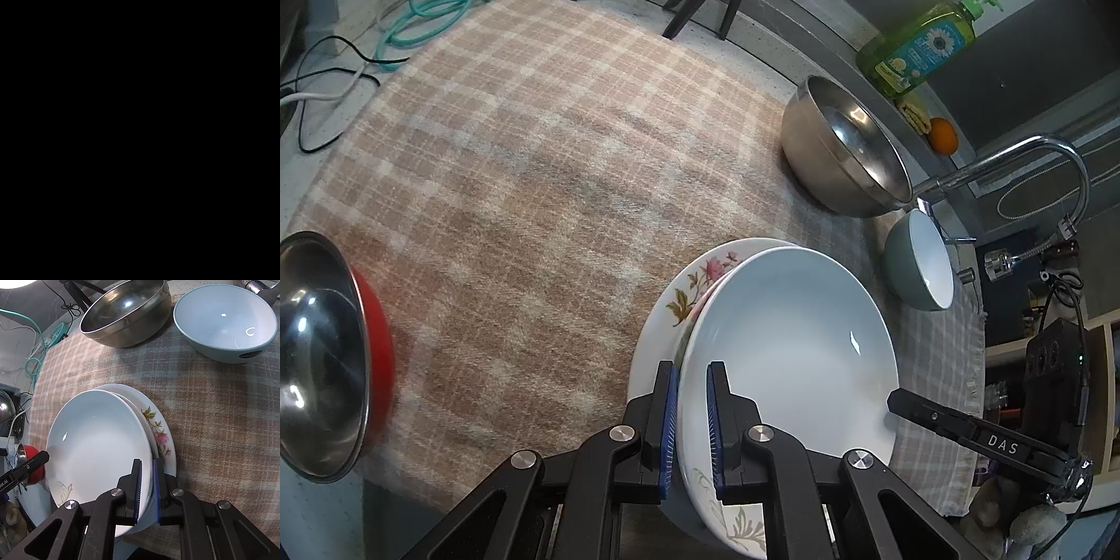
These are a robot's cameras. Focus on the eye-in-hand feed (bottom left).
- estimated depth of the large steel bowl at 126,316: 13.9 cm
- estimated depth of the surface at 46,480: 29.7 cm
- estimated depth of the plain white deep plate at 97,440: 18.8 cm
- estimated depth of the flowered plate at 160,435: 15.1 cm
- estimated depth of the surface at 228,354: 10.9 cm
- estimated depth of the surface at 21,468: 14.2 cm
